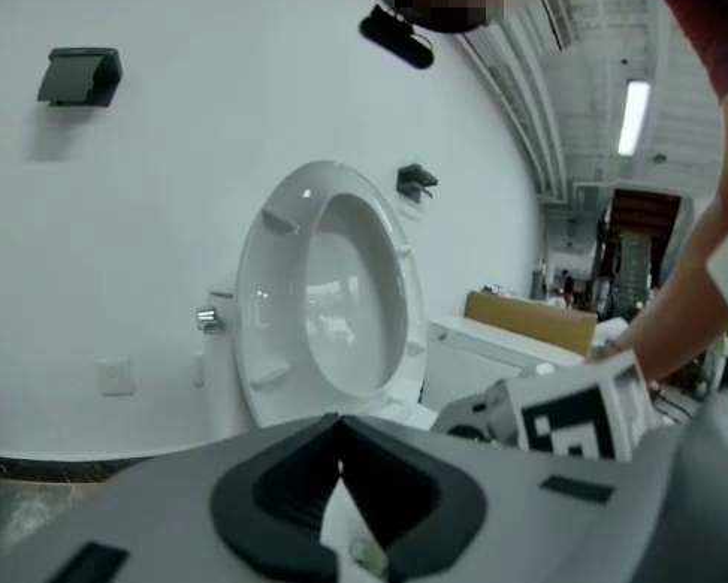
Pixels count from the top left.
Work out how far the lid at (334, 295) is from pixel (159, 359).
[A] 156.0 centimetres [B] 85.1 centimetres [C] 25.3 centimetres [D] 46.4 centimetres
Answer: D
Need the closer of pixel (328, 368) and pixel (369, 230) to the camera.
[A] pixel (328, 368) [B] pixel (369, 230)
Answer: A
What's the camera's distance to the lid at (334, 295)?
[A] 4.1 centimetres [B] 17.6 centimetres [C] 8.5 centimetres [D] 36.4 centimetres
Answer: D
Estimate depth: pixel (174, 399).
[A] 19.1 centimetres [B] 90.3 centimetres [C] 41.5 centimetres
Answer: C
